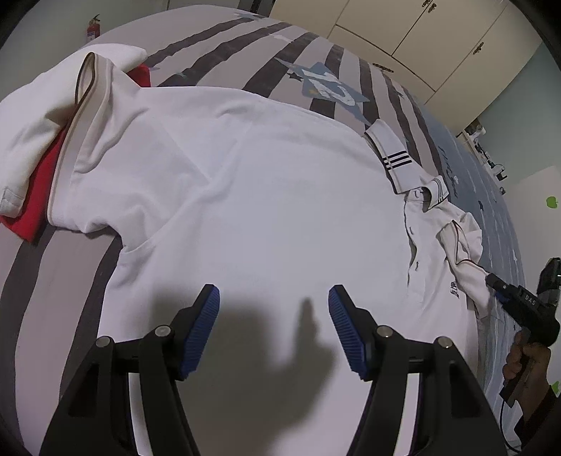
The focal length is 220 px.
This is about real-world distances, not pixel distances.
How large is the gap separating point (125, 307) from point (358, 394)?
0.198 metres

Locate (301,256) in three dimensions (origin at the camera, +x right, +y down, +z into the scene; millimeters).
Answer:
(17, 23, 179)

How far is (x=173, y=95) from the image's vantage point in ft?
0.678

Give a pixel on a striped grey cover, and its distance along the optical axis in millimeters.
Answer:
[245,56], 317 millimeters

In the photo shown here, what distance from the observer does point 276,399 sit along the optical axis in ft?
0.406

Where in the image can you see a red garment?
[38, 188]

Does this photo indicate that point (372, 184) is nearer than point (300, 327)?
No

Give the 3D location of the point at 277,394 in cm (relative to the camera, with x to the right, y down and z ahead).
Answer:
(-0.2, 12.1, 12.6)

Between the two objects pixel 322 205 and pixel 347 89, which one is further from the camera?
pixel 347 89

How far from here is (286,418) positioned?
0.391 feet

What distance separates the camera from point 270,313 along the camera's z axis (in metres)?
0.151

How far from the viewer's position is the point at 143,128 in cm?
17.6

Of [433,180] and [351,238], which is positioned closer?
[351,238]

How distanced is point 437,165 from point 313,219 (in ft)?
1.397

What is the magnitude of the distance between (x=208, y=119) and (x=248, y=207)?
119 millimetres

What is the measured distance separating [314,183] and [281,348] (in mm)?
158

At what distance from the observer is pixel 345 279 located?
0.607 feet

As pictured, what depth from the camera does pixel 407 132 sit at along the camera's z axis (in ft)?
1.345

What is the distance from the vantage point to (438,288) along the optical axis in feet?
0.745

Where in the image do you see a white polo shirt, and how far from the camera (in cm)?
[266,195], 19.2 cm
